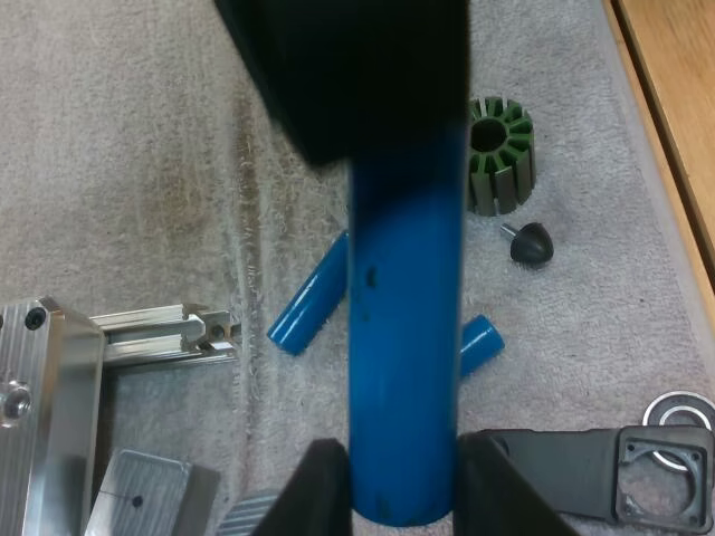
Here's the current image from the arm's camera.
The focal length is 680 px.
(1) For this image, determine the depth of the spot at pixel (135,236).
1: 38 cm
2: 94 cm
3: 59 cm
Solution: 1
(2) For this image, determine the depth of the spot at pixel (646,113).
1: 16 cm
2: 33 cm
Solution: 2
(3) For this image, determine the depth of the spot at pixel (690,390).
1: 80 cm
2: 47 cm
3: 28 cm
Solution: 3
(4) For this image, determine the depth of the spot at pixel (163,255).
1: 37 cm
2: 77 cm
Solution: 1
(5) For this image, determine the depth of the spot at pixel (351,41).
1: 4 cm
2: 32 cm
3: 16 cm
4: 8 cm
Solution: 4
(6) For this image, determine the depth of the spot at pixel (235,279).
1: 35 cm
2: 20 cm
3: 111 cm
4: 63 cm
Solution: 1
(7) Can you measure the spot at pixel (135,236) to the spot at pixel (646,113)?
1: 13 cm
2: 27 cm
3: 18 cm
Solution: 2
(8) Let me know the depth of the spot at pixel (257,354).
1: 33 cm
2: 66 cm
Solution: 1
